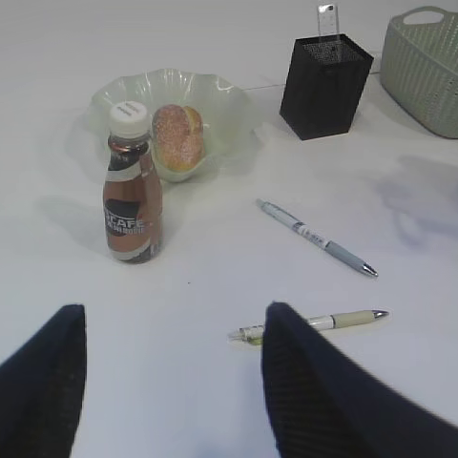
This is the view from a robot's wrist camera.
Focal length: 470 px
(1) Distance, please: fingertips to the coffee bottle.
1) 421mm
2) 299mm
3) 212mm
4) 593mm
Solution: 2
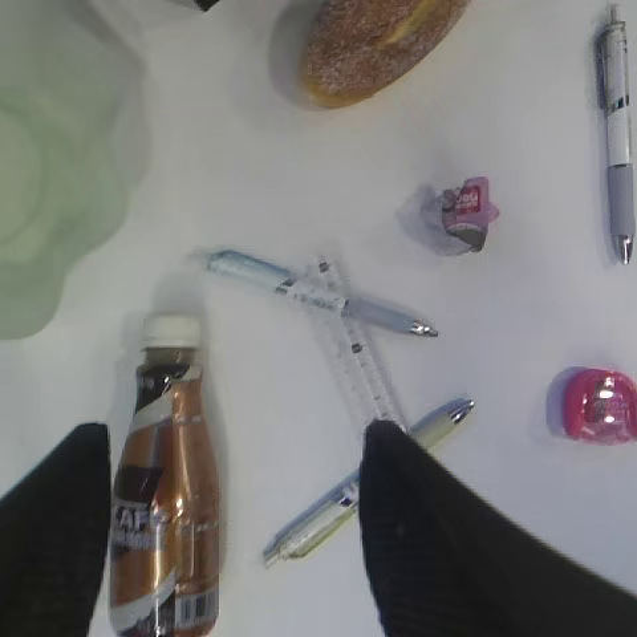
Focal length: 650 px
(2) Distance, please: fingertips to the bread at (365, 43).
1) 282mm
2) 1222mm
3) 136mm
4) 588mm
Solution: 1
